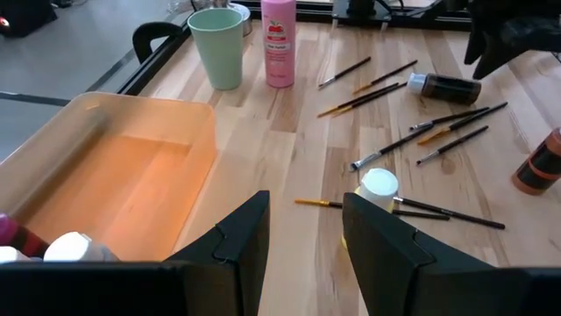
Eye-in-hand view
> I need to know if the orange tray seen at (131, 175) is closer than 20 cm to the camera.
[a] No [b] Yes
[a]
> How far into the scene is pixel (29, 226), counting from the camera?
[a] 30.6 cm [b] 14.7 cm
[a]
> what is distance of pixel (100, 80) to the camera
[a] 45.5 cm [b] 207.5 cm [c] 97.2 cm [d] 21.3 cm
[b]
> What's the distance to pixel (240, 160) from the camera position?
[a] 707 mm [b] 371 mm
[b]
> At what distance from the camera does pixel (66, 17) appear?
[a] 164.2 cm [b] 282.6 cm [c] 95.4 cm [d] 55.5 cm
[b]
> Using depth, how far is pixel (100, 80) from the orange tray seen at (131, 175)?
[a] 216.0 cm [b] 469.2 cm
[a]
